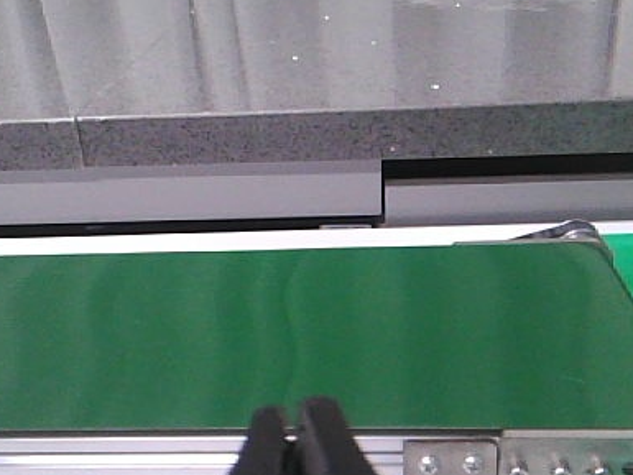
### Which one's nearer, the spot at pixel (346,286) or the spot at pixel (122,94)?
spot at pixel (346,286)

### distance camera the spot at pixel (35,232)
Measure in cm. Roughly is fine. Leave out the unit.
64

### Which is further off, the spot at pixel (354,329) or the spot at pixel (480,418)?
spot at pixel (354,329)

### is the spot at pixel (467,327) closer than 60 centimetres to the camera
yes

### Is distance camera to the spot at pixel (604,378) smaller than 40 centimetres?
yes

